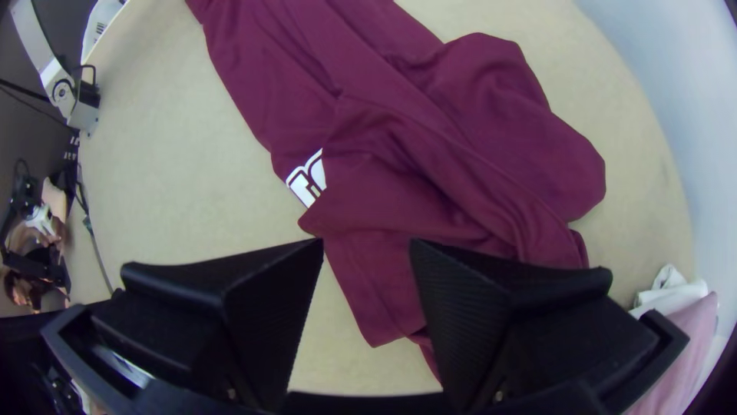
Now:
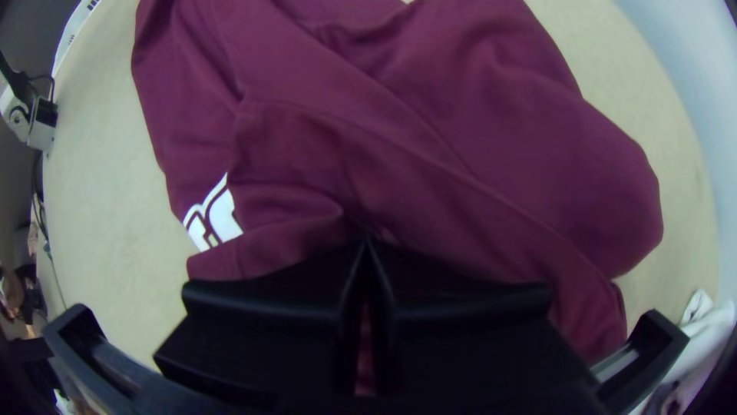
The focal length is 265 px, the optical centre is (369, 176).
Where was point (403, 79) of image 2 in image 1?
[440, 94]
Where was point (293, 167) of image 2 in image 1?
[377, 141]
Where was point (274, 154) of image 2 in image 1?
[365, 133]
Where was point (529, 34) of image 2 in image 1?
[517, 68]
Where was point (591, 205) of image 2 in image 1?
[550, 173]
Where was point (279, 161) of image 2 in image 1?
[368, 138]
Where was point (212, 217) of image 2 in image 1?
[313, 174]
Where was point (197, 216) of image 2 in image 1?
[301, 173]
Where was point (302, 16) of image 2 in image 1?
[371, 43]
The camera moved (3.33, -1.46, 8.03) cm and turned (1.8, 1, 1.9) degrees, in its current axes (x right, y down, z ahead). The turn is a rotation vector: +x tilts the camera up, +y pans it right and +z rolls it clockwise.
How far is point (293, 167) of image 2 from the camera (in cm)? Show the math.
Match in image 1: (377, 141)
Lens distortion: small
Without the rotation = (377, 141) rotated by (-1.8, -1, -1.9) degrees = (371, 149)
Parallax in x = 371 − 293 = 78 px
Pixels from centre = 371 − 369 = 2 px
Depth = (focal length × move right − pixels from centre × move ahead) ÷ parallax = (265 × 3.33 − 2 × 8.03) ÷ 78 = (882.45 − 16.06) ÷ 78 = 866.39 ÷ 78 = 11.1 cm
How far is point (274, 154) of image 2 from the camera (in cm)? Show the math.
Match in image 1: (365, 133)
Lens distortion: small
Without the rotation = (365, 133) rotated by (-1.8, -1, -1.9) degrees = (359, 142)
Parallax in x = 359 − 274 = 85 px
Pixels from centre = 359 − 369 = -10 px
Depth = (focal length × move right − pixels from centre × move ahead) ÷ parallax = (265 × 3.33 − (-10) × 8.03) ÷ 85 = (882.45 − (-80.3)) ÷ 85 = 962.75 ÷ 85 = 11.3 cm
